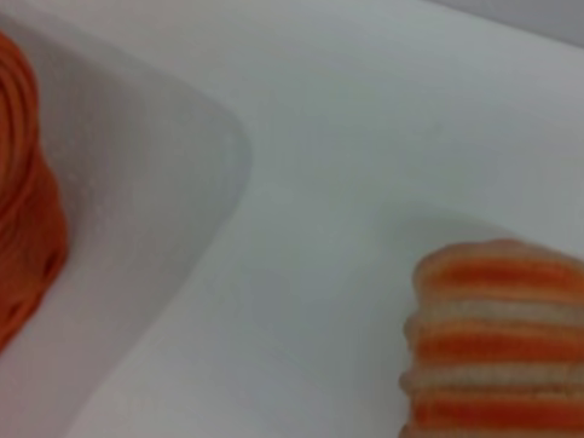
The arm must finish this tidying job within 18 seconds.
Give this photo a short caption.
Two partly visible items on white
Camera-to-spot located at (516, 388) range?
22.5 cm
Tell me how much more distant the spot at pixel (63, 338) is than the spot at pixel (509, 276).
7.5 cm
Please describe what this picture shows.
A blurry close view of a pale surface with a folded or coiled-looking orange item at the left edge and a ribbed orange and cream striped item at the lower right.
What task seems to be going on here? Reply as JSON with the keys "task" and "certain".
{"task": "unclear, possibly handling soft-looking items on a pale surface", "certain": false}
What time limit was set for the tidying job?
The time limit is 18 seconds.
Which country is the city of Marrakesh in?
Marrakesh is in Morocco.
how far away is the spot at pixel (364, 109) from the camera in this shot
33.4 cm
